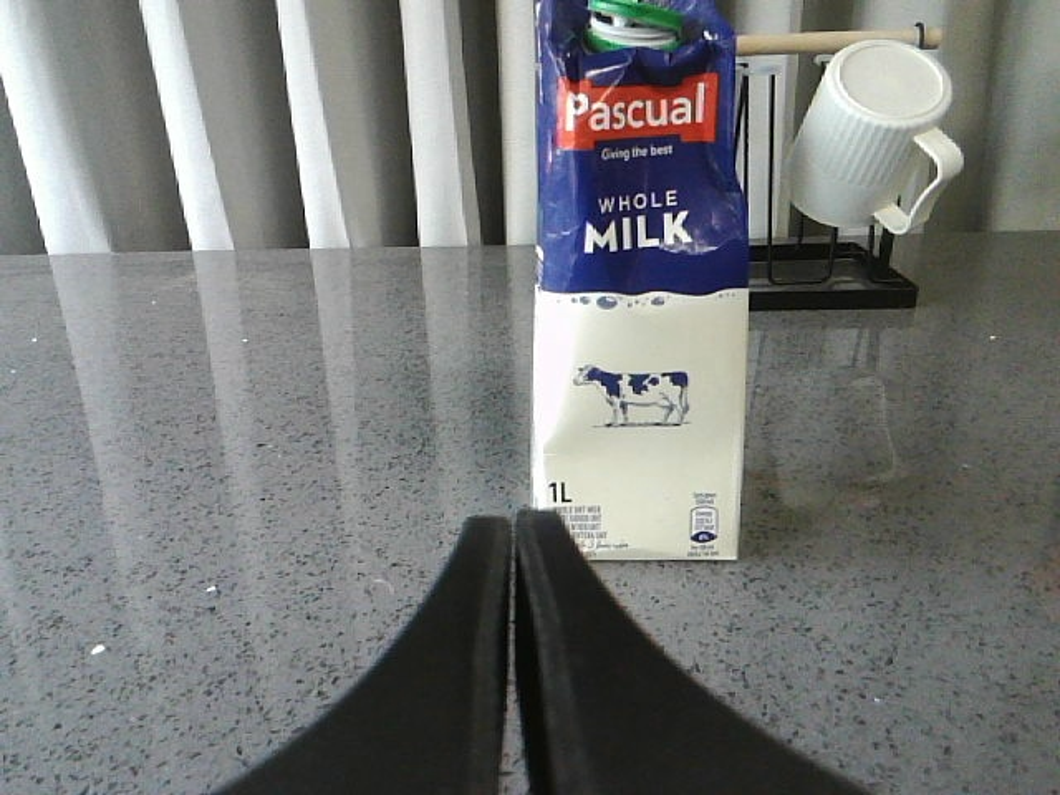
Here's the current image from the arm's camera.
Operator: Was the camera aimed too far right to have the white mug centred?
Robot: No
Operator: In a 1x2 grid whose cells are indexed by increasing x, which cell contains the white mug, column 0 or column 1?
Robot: Column 1
